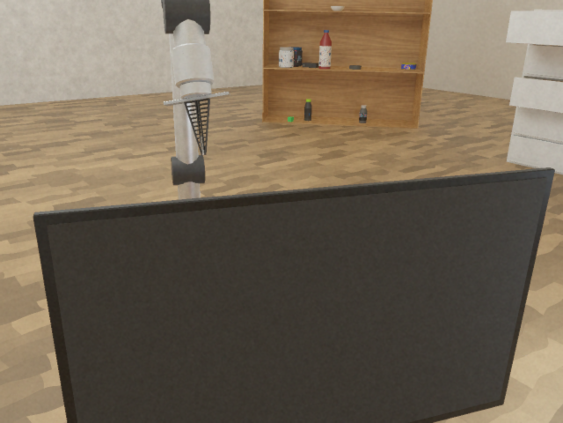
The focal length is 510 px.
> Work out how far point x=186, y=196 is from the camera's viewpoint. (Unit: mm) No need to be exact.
Around 1362 millimetres
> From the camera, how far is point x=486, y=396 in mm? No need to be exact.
Around 652 millimetres
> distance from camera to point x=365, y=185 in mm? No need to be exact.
Around 487 millimetres
